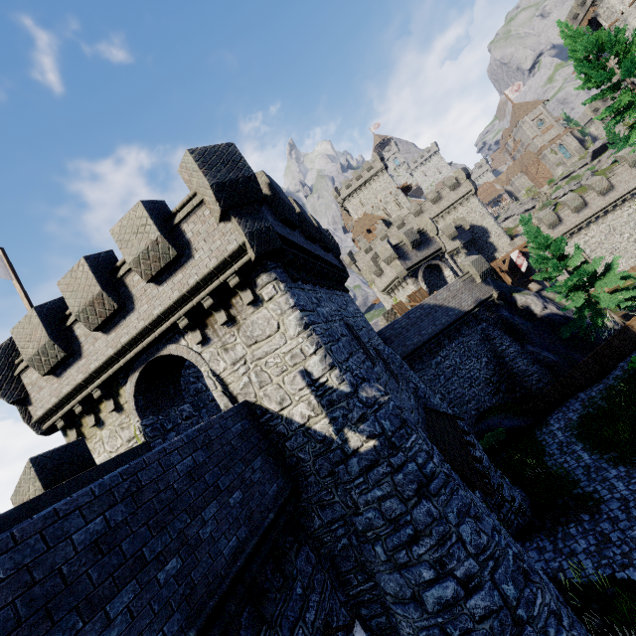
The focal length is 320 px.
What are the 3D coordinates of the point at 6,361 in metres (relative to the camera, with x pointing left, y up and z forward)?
(10.64, -1.48, 10.86)

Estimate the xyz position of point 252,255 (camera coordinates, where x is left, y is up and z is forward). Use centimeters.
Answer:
(169, 161, 824)

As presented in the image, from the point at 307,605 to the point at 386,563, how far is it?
201 centimetres

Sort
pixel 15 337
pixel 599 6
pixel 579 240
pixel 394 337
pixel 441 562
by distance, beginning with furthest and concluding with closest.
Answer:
pixel 599 6
pixel 579 240
pixel 394 337
pixel 15 337
pixel 441 562

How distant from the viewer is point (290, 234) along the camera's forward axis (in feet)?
35.3

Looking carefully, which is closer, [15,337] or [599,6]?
[15,337]

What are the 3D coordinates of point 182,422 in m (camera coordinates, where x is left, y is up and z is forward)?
(4.81, -3.71, 11.27)

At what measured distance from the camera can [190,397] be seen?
14570 millimetres

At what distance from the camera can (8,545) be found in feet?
11.8

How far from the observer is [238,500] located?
21.7ft

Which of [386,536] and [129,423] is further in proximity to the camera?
[129,423]

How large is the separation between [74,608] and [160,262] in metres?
7.14

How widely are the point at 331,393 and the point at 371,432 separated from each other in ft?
4.51

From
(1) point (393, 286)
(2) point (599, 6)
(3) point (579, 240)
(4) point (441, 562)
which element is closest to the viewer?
(4) point (441, 562)

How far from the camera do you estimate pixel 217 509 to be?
608 cm

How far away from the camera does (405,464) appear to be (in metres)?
7.74

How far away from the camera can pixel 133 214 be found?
28.4ft

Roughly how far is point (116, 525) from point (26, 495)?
5450 millimetres

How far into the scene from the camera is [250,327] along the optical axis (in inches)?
348

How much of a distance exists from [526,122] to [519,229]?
26.0 m

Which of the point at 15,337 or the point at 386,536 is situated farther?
the point at 15,337

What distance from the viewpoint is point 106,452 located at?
34.4 ft

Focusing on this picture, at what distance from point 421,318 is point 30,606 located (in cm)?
2360
